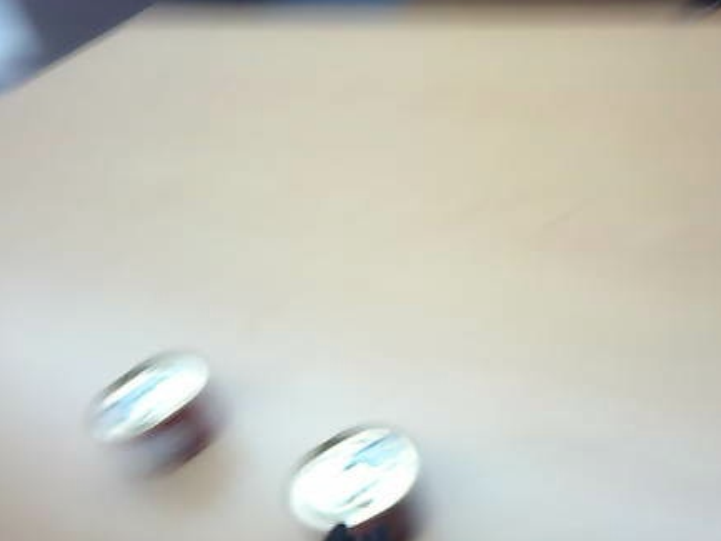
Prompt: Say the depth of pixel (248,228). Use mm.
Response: I'd say 645 millimetres.

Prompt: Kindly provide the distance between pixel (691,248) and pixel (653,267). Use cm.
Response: I'd say 3.2 centimetres.

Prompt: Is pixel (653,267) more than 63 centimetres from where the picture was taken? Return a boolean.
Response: False

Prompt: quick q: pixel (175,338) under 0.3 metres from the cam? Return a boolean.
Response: False

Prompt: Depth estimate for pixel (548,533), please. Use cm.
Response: About 36.4 centimetres from the camera.

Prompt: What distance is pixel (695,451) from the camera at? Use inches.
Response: Somewhere near 15.0 inches.

